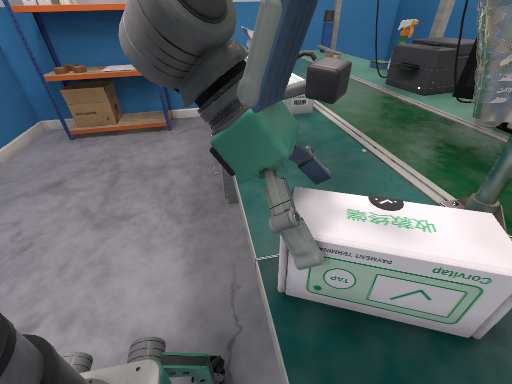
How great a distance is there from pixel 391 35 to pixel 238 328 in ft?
11.549

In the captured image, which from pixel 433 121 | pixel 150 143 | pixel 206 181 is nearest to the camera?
pixel 433 121

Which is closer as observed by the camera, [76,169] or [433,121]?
[433,121]

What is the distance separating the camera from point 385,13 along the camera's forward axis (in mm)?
2845

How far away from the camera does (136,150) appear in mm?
2337

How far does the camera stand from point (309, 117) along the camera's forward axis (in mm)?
782

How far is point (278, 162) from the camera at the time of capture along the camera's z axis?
0.209 metres

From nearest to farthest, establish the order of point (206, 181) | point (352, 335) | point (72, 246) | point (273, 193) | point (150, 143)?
point (273, 193) < point (352, 335) < point (72, 246) < point (206, 181) < point (150, 143)

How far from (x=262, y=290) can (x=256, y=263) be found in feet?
0.122

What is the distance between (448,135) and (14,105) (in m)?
3.391

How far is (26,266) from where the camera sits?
1.277 m

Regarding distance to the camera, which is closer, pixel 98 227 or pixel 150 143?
pixel 98 227

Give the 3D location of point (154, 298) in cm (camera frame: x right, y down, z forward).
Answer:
(-44.8, 47.0, 111.7)

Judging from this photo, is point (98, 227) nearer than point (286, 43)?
No

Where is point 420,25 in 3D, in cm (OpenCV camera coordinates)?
(167.8, -169.8, 258.4)

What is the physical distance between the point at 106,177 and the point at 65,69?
1186 millimetres

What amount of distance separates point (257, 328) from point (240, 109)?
3.297 ft

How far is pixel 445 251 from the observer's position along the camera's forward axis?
21.9cm

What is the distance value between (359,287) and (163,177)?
6.180 ft

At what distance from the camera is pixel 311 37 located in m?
2.833

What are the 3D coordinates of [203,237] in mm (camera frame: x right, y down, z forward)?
(-293, 254, 1413)

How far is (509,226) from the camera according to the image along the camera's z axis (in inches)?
14.92

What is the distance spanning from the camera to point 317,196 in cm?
28.8
